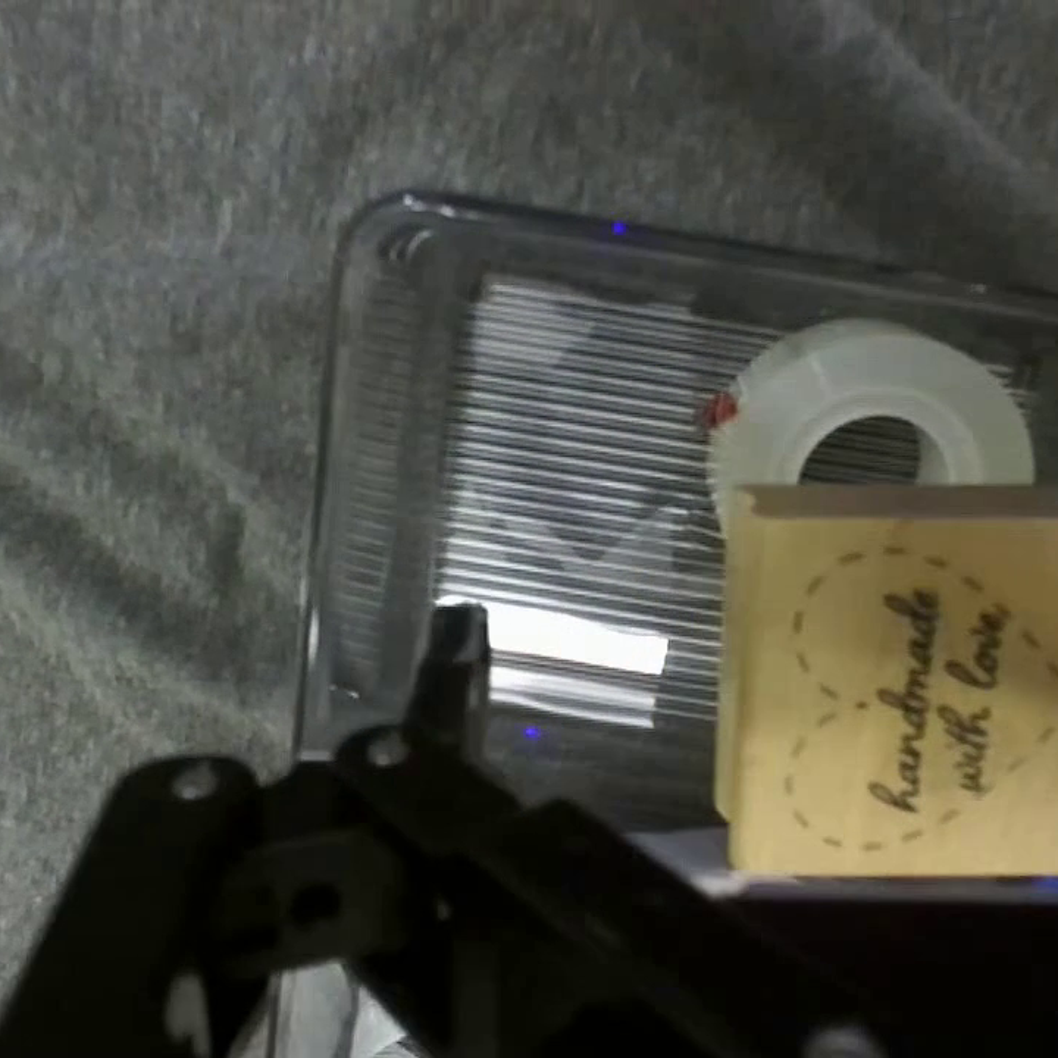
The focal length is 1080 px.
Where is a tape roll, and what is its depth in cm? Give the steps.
Pixel: (855, 369)
Endpoints: (711, 437), (1007, 390)
Apparent span = sqrt((1007 - 711)^2 + (437 - 390)^2) = 300 px
Physical span: about 5.1 cm
Depth = focal length * physical span / apparent span = 1080 * 5.1 / 300 = 18.4 cm
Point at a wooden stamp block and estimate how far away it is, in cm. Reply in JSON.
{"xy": [927, 604], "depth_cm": 13.6}
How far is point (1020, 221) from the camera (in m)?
0.190
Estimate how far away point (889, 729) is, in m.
0.140
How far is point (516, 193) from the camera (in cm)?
19.1
